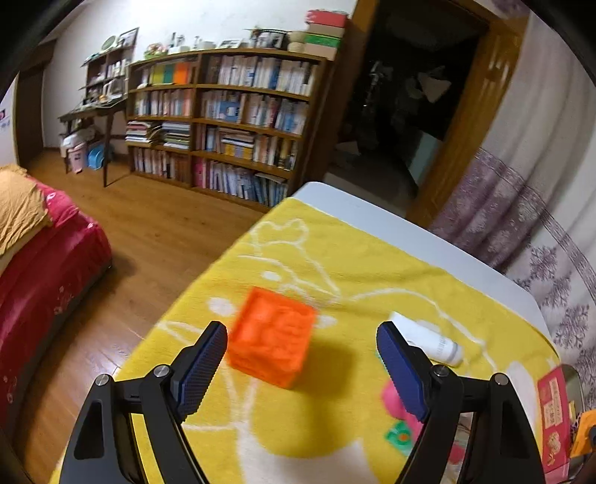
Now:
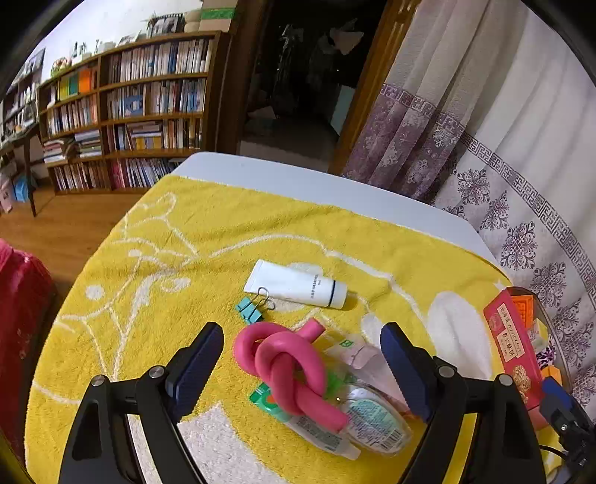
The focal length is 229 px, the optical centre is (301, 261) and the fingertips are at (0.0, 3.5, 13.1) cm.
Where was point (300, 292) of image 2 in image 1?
[429, 348]
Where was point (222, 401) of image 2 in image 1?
[362, 437]
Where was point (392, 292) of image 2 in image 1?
[482, 357]
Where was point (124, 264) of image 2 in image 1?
[260, 285]
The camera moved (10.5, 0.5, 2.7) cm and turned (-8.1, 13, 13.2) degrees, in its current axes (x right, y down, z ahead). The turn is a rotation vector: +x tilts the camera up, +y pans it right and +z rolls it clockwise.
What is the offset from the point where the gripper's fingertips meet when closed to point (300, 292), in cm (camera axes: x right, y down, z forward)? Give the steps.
Match in image 1: (429, 348)
Lens distortion: too large to triangulate
Estimated depth ≈ 22.1 cm
Right of the camera = (x − centre x) × depth ÷ focal length = (300 − 301) × 22.1 ÷ 229 = -0.1 cm
Down from the camera = (y − centre y) × depth ÷ focal length = (292 − 261) × 22.1 ÷ 229 = 3.0 cm
From the fingertips = (right, down, depth) − fingertips = (-0.1, 3.0, 22.1) − (0.0, 3.5, 13.1) = (-0.1, -0.5, 9.0) cm
Between the fingers? no
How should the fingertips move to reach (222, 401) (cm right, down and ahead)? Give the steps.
Match in image 1: (362, 437)
Lens distortion: too large to triangulate
Estimated depth ≈ 14.5 cm
Right of the camera ≈ -6.1 cm
Down from the camera ≈ 10.8 cm
From the fingertips = (right, down, depth) − fingertips = (-6.1, 10.8, 14.5) − (0.0, 3.5, 13.1) = (-6.1, 7.3, 1.4) cm
Between the fingers? no
